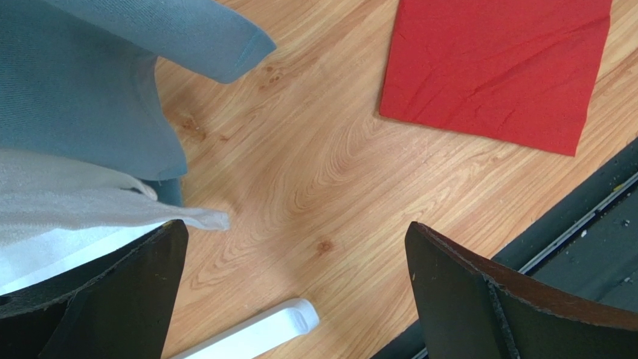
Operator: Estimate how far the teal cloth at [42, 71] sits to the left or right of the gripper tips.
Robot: 10 centimetres left
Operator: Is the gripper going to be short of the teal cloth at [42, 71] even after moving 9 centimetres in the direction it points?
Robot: no
